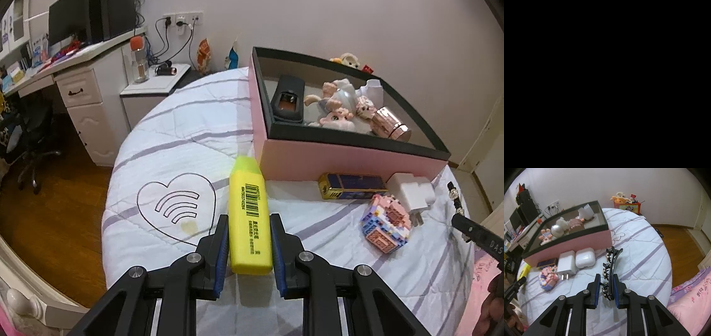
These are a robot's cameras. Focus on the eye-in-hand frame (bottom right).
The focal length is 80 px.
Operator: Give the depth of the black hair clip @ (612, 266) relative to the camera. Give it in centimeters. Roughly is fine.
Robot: I'd estimate 12 cm.
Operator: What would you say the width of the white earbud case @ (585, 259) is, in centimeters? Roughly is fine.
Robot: 4 cm wide.
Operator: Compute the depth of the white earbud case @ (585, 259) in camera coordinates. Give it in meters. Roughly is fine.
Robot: Depth: 0.15 m.
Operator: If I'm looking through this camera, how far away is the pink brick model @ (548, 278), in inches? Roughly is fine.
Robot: It's roughly 5 in from the lens.
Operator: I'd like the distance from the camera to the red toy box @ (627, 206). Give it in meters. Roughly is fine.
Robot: Maybe 0.82 m.
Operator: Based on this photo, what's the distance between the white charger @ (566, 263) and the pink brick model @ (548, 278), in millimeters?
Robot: 53 mm
